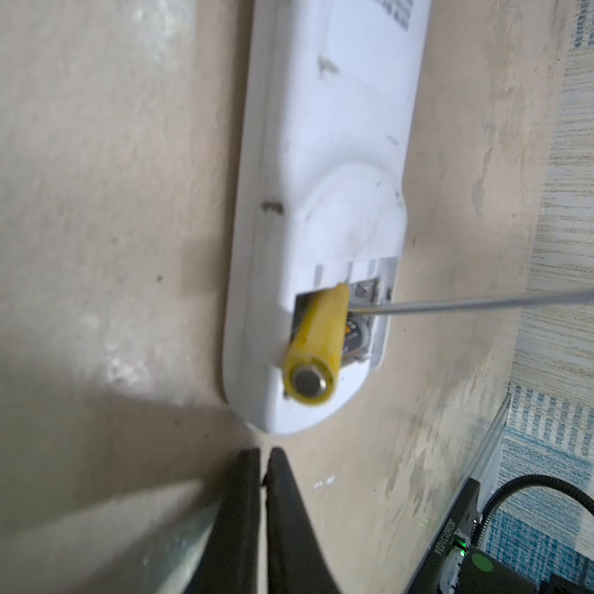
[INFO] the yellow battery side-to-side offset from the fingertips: 1 cm right.
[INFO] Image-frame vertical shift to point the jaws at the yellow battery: Up.
